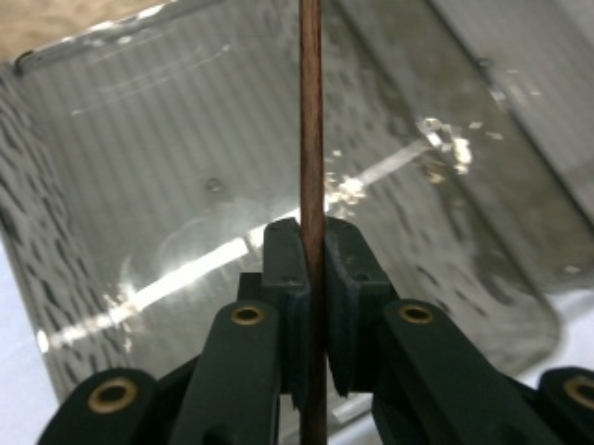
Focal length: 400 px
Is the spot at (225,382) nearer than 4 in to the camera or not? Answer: yes
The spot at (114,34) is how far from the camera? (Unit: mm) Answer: It's roughly 241 mm from the lens.
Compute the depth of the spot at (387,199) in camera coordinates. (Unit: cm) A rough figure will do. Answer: The camera is 23 cm from the spot at (387,199).
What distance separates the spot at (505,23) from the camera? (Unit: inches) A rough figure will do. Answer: It's roughly 11 in from the lens.
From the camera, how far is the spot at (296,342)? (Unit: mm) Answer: It's roughly 77 mm from the lens.
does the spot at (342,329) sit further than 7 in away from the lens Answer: no
